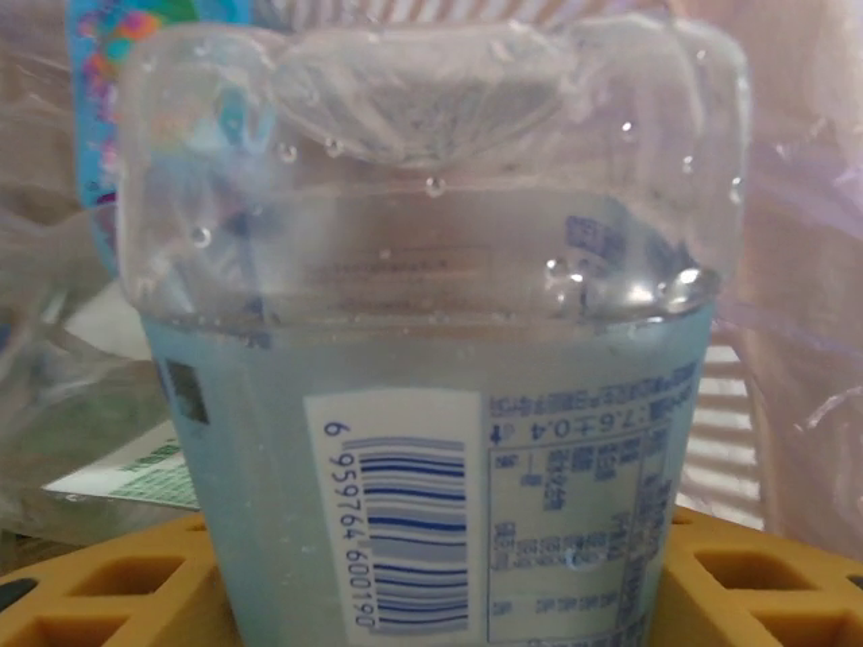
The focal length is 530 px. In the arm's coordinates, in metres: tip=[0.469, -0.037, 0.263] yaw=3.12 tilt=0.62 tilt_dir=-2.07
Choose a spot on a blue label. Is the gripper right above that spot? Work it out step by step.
Blue label: pixel (101, 81)
Where the gripper would land: (436, 521)
Error right in the picture ~ -0.062 m
Error up in the picture ~ 0.086 m
Picture right, in the arm's axes = (cos(yaw), sin(yaw)) = (cos(3.12), sin(3.12)) = (-1.000, 0.022)
Picture up, in the arm's axes = (-sin(yaw), cos(yaw)) = (-0.022, -1.000)
Move = error right * picture right + error up * picture up = -0.062 * (-1.000, 0.022) + 0.086 * (-0.022, -1.000) = (0.060, -0.087) m
Target = tip + move = (0.469, -0.037) + (0.060, -0.087) = (0.529, -0.124) m
Length of the move = sqrt(0.060**2 + (-0.087)**2) = 0.106 m
Lined up (within 0.02 m)? 0.106 >= 0.02, so no
